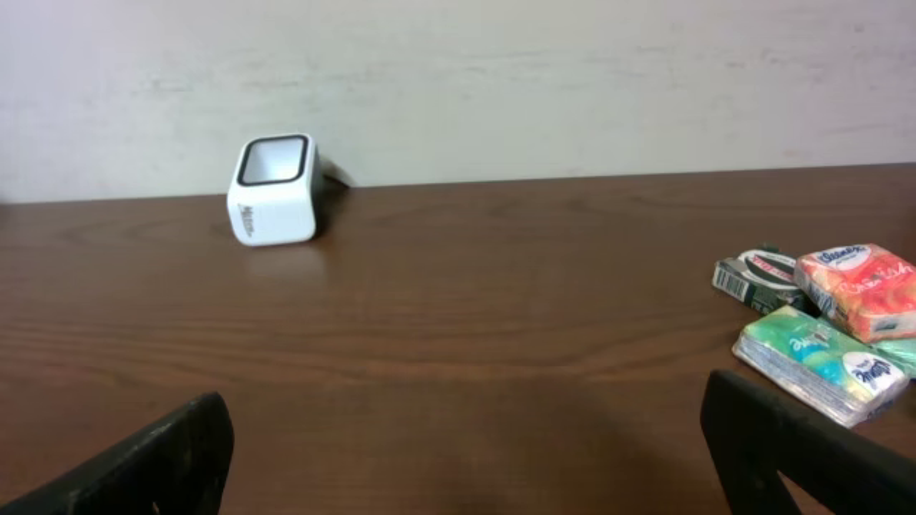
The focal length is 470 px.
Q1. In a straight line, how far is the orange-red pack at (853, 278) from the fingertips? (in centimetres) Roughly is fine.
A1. 34 centimetres.

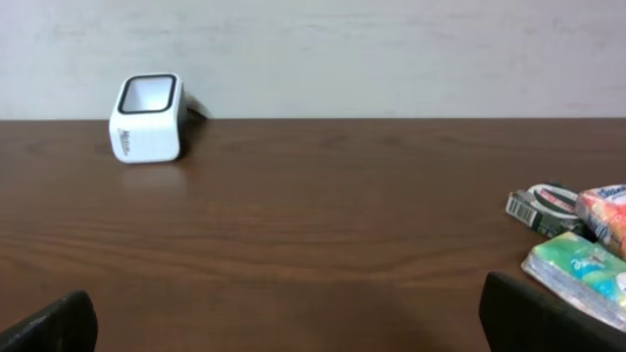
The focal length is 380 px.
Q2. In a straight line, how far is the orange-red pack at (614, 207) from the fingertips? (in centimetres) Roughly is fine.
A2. 35 centimetres.

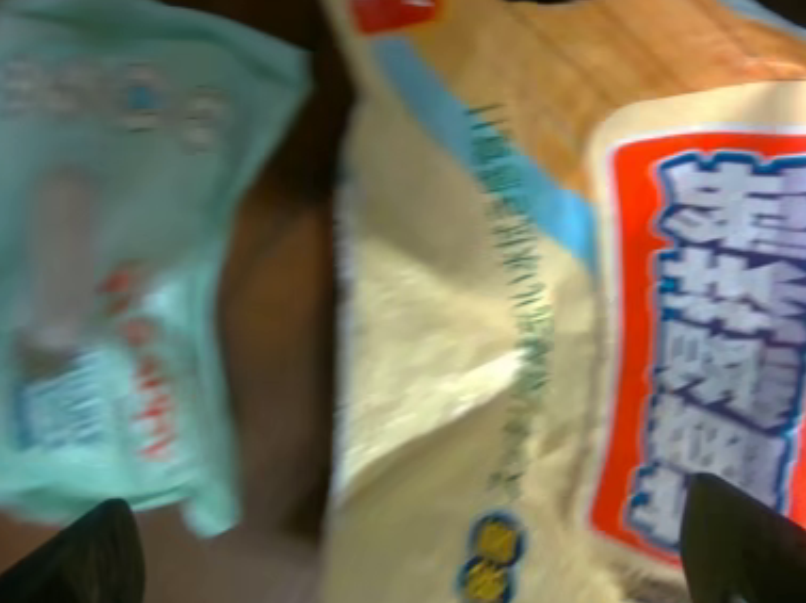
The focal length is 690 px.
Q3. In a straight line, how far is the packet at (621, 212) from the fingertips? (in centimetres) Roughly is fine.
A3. 7 centimetres.

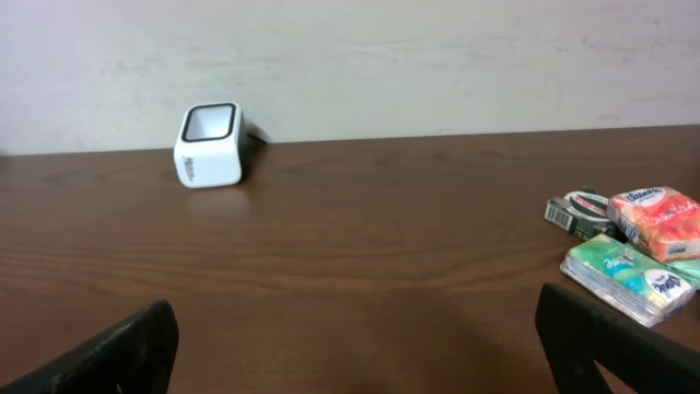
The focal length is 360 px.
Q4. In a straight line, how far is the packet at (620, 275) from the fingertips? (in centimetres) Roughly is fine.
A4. 28 centimetres.

